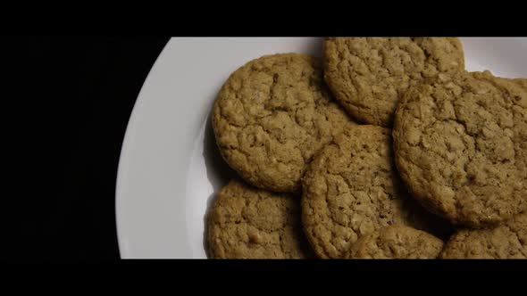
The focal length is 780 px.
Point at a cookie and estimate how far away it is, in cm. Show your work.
Pixel: (355, 191)
Opposite edges: (322, 257), (385, 128)
Apparent size = √((385 - 322)² + (257 - 128)²) = 144 px
Actual size ≈ 7.2 cm
Depth = focal length · actual size / apparent size = 780 · 7.2 / 144 = 39.0 cm
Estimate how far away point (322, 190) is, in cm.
39.0
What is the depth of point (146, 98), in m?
0.419
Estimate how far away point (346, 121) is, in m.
0.408
